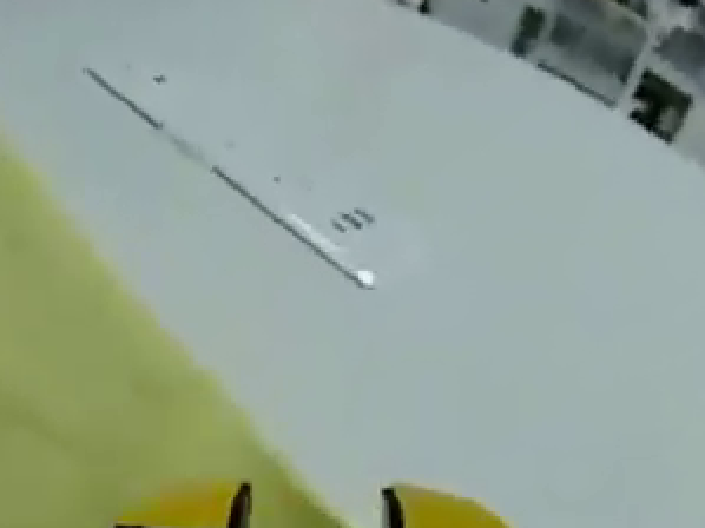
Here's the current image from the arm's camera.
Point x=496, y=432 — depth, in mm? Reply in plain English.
Seen from the camera, point x=496, y=432 lies at a depth of 182 mm.

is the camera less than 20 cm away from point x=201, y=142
No

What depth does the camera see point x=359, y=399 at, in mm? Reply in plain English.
The distance from the camera to point x=359, y=399 is 179 mm.

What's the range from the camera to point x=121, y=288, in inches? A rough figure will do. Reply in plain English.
The depth of point x=121, y=288 is 7 in.

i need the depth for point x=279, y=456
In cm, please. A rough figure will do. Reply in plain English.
Seen from the camera, point x=279, y=456 lies at a depth of 15 cm.

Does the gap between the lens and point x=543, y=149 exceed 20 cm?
Yes

